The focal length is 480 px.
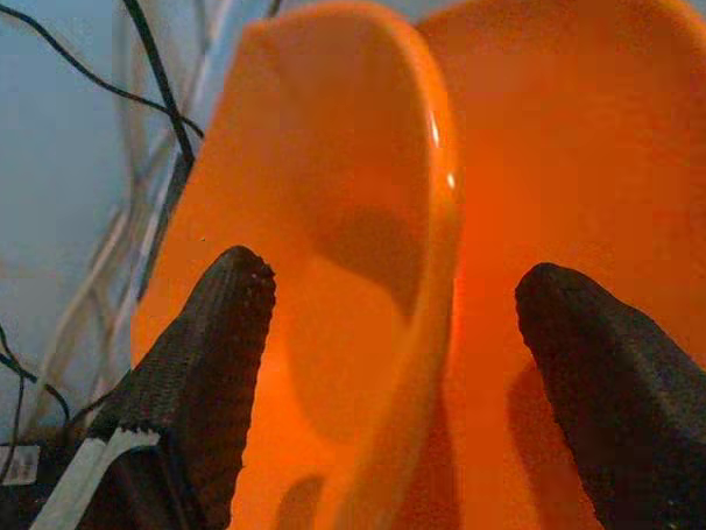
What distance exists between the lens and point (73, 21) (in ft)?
0.970

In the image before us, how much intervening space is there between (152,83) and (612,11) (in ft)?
1.033

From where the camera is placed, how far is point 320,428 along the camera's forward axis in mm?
167

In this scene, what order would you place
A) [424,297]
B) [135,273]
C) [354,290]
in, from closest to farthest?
[424,297], [354,290], [135,273]

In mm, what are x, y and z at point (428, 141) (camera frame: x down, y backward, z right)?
(-24, -91, 15)

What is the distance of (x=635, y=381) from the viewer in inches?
2.54

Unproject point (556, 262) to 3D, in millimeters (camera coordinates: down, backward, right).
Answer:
(0, -98, 43)

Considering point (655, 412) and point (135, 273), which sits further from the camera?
point (135, 273)

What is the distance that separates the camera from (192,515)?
0.210 ft

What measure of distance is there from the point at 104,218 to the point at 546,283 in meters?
0.359

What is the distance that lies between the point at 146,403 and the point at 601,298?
0.073m

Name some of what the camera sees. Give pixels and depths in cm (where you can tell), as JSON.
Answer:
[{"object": "orange plate", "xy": [586, 155]}, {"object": "orange bowl", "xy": [331, 247], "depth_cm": 18.2}]

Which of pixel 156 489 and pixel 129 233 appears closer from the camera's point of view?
pixel 156 489

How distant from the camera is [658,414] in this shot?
0.060 meters

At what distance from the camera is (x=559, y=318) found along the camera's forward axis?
8.5 cm

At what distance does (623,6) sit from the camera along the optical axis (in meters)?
0.094

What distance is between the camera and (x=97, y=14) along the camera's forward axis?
0.299 metres
